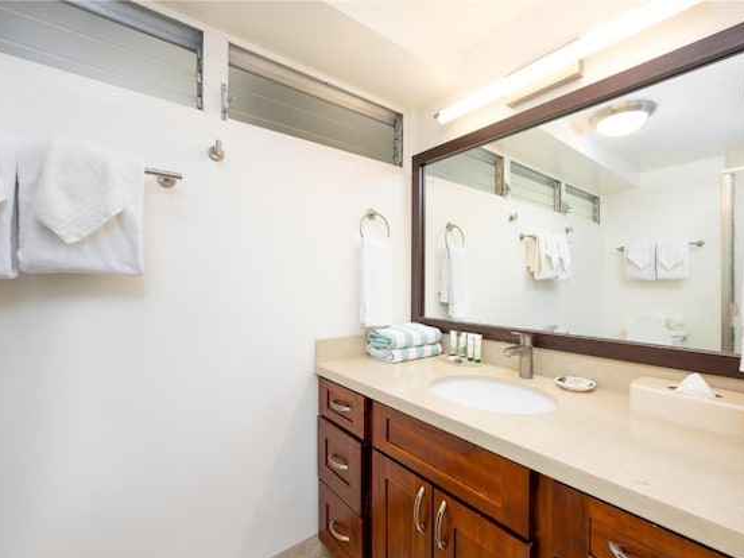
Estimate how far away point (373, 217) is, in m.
1.67
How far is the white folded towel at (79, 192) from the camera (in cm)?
90.6
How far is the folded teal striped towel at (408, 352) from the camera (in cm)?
156.0
